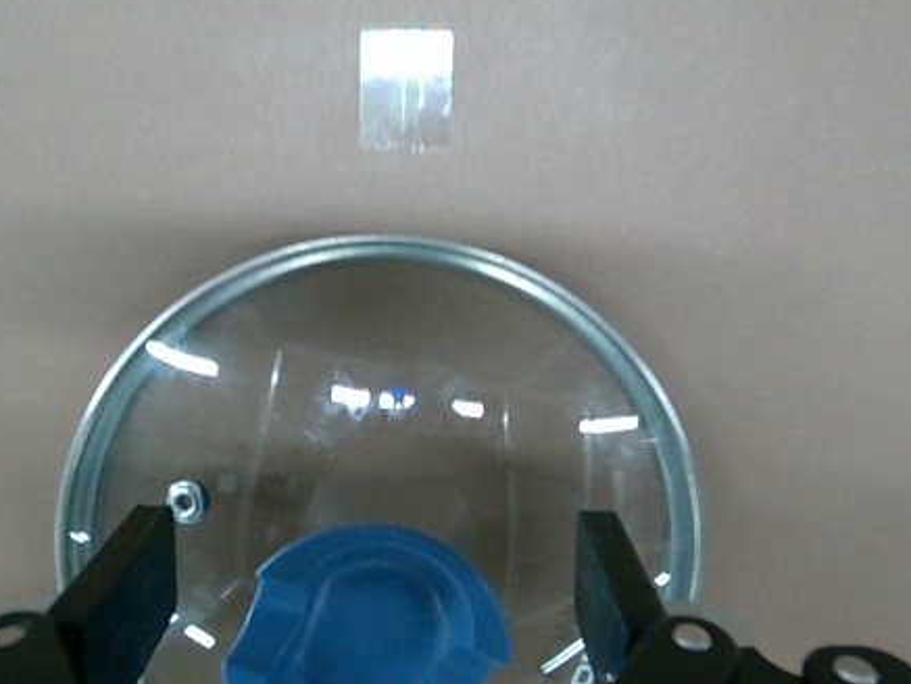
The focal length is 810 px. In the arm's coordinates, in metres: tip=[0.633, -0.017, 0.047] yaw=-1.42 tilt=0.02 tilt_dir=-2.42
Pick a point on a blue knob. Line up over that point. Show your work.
Blue knob: at (367, 630)
Where the gripper would land: (377, 528)
Gap right in the image: about -0.002 m
Gap up in the image: about -0.023 m
Image right, in the arm's axes = (cos(yaw), sin(yaw)) = (cos(-1.42), sin(-1.42)) = (0.150, -0.989)
Image up, in the arm's axes = (-sin(yaw), cos(yaw)) = (0.989, 0.150)
Move = gap right * image right + gap up * image up = -0.002 * (0.150, -0.989) + (-0.023) * (0.989, 0.150) = (-0.023, -0.001) m
Target = tip + move = (0.633, -0.017) + (-0.023, -0.001) = (0.610, -0.018) m
Distance to move = sqrt((-0.023)^2 + (-0.001)^2) = 0.023 m
Lined up already (within 0.02 m)? 0.023 >= 0.02, so no
